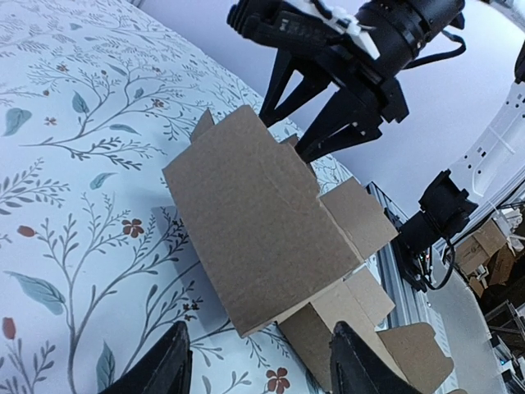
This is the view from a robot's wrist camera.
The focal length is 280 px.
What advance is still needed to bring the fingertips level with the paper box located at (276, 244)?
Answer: 3.3 cm along the approach axis.
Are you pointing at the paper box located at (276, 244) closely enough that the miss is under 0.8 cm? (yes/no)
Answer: no
